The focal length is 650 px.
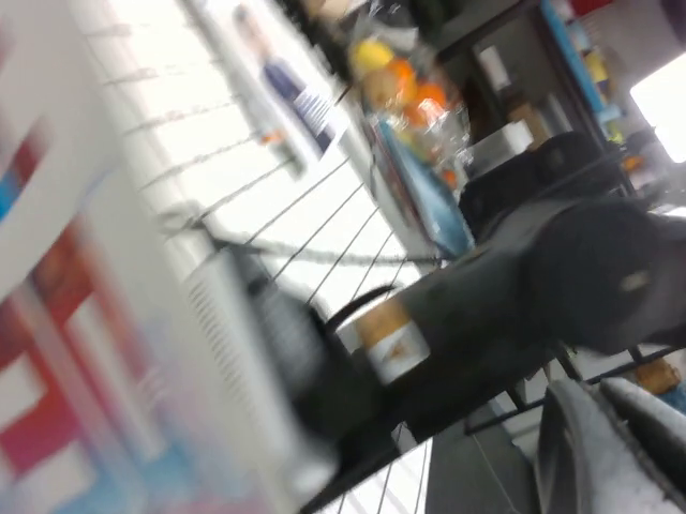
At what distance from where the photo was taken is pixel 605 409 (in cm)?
9.7

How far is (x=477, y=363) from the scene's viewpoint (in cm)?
26.5

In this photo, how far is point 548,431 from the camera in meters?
0.110

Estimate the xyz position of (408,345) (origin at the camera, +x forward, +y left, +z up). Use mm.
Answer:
(264, -29, -33)

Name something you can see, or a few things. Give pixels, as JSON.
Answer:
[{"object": "book", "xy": [97, 353]}]

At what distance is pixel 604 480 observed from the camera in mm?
79

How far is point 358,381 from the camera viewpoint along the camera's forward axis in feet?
0.878

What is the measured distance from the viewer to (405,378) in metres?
0.266

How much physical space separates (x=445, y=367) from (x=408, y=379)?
0.62 inches

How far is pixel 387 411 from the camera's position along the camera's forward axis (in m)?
0.269

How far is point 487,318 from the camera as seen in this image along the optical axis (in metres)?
0.263

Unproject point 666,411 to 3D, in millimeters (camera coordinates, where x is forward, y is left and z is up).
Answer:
(97, -49, -22)
